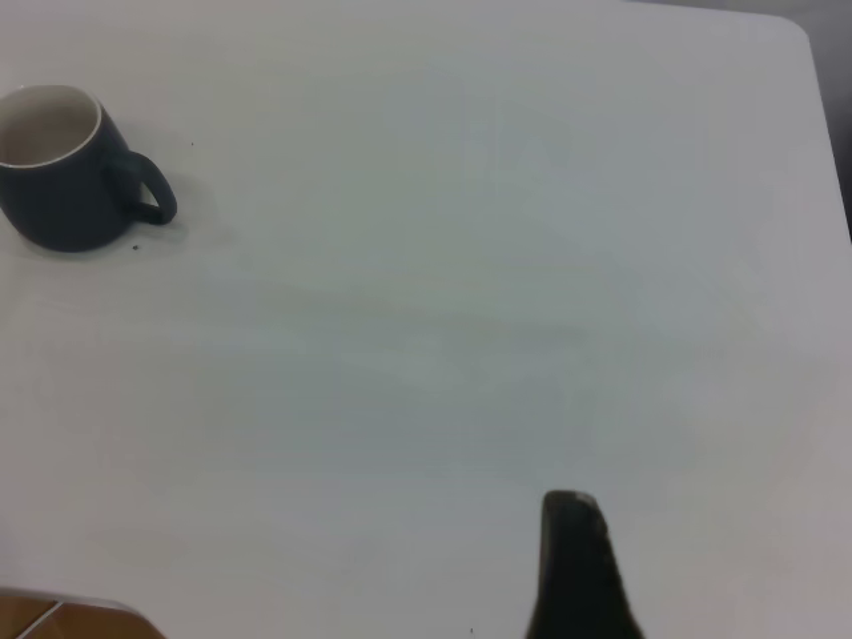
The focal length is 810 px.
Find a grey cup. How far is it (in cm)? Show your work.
Position in the image: (60, 167)
Edges: (88, 95), (88, 249)
Span in pixels = 249 − 95 = 154 px
Physical span ≈ 10.2 cm
Depth = focal length × physical span ÷ span in pixels = 810 × 10.2 ÷ 154 = 53.6 cm
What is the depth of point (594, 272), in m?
0.552
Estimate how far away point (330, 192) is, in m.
0.586
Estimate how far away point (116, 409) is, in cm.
49.9
